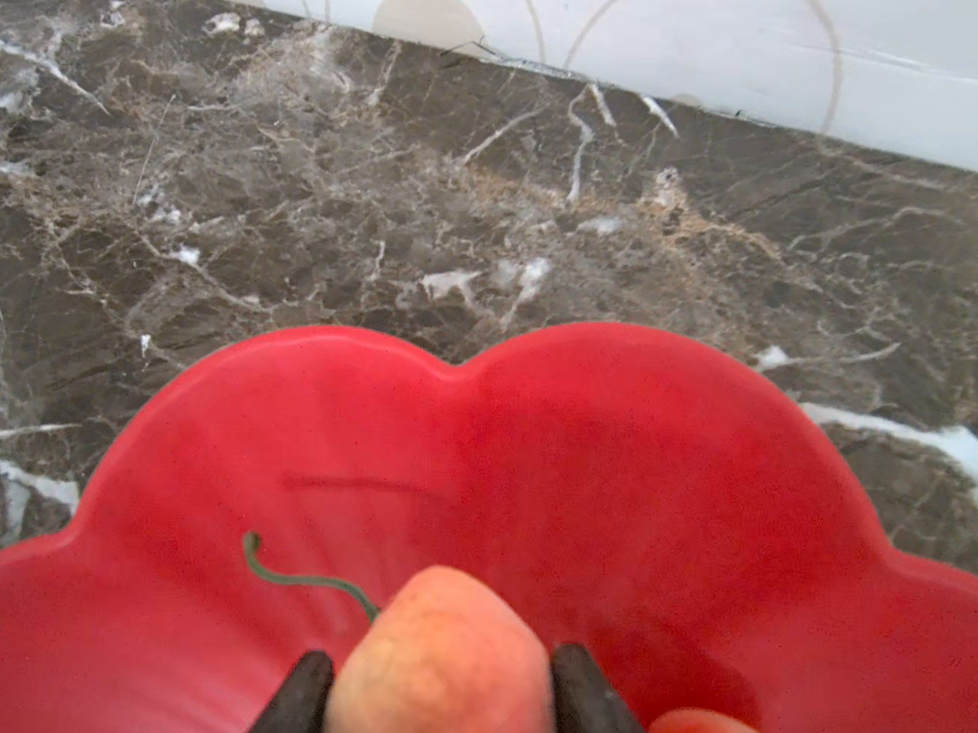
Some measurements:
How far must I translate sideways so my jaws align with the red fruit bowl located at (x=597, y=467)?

3.5 centimetres to the right

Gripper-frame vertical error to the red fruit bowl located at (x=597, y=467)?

2.1 centimetres up

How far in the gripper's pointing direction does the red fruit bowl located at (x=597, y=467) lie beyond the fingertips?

approximately 3.4 centimetres

